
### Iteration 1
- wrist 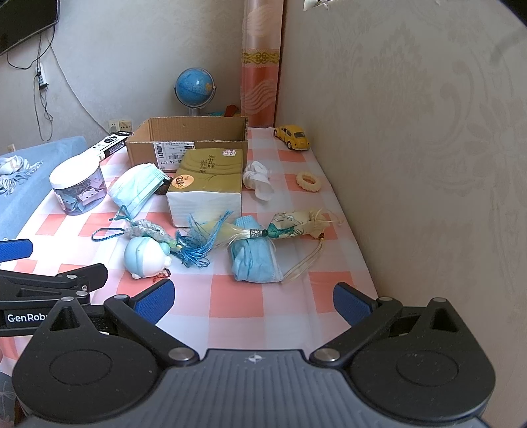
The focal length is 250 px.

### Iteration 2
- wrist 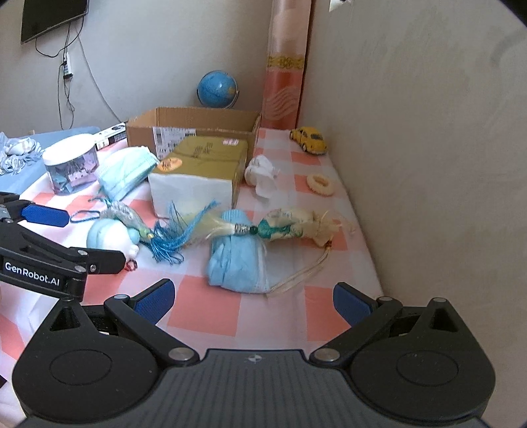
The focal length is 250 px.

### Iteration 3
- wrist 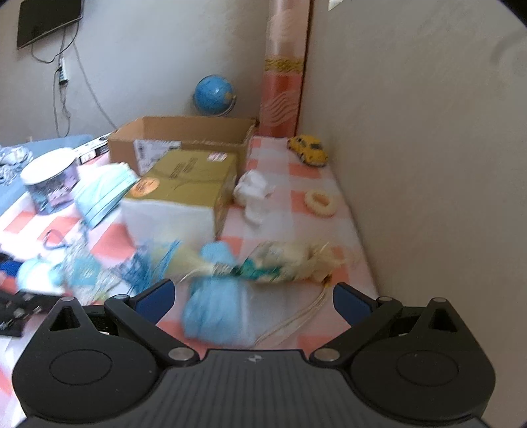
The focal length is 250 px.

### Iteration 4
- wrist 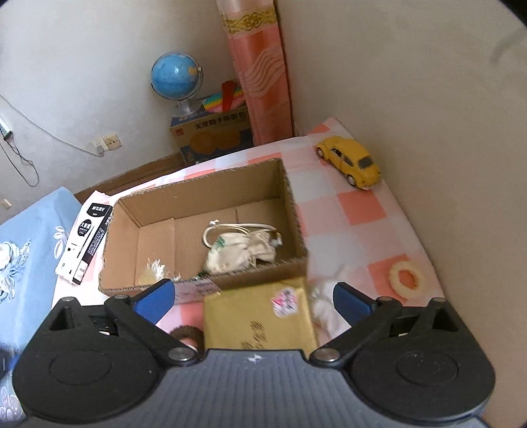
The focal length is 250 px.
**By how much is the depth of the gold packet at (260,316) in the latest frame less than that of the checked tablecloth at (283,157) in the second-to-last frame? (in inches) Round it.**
11 inches

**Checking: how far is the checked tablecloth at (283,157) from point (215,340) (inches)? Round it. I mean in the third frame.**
15 inches

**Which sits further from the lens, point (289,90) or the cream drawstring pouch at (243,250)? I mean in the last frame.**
point (289,90)

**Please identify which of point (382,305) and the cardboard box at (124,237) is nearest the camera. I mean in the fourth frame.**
point (382,305)

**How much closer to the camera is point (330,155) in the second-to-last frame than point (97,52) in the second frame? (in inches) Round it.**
21 inches

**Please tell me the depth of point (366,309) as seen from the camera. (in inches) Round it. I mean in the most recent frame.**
4 inches

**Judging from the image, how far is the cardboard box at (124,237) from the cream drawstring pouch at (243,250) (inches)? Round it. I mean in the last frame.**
7 inches

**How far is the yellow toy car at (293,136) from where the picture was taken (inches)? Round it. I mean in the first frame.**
21 inches

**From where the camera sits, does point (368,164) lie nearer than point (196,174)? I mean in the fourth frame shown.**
yes

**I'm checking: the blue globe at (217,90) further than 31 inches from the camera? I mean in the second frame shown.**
yes

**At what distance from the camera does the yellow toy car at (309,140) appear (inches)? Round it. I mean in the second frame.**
19 inches

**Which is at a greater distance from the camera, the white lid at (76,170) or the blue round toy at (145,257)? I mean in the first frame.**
the white lid

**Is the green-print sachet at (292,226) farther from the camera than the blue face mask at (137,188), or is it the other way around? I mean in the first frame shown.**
the blue face mask

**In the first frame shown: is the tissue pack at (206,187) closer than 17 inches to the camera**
yes

